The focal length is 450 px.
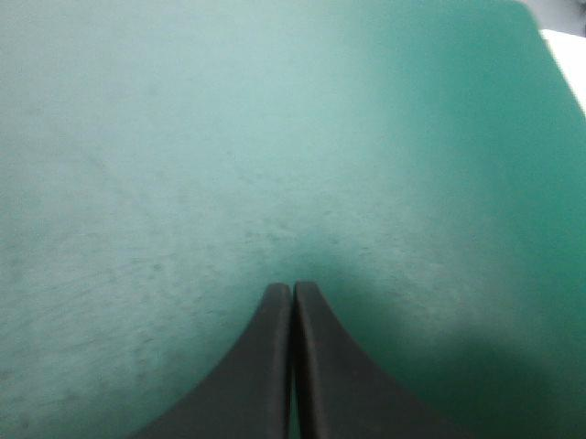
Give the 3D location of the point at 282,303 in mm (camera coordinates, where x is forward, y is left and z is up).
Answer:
(103, 2, -24)

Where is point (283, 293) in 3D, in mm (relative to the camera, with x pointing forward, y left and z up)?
(108, 1, -23)

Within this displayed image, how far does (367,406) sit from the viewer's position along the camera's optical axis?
0.065 m

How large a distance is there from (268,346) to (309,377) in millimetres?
11

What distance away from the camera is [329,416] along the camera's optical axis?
0.063 meters

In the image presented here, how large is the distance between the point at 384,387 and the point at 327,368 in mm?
10

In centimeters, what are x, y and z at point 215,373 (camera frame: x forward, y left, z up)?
(7.6, 1.2, -3.0)

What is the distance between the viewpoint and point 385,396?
6.8 centimetres

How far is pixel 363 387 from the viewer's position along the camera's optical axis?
2.79 inches

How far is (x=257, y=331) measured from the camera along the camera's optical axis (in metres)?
0.090

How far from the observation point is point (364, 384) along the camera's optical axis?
7.2 cm

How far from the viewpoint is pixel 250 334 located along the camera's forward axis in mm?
89

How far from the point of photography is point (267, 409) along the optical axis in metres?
0.065

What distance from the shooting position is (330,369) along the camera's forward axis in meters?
0.077
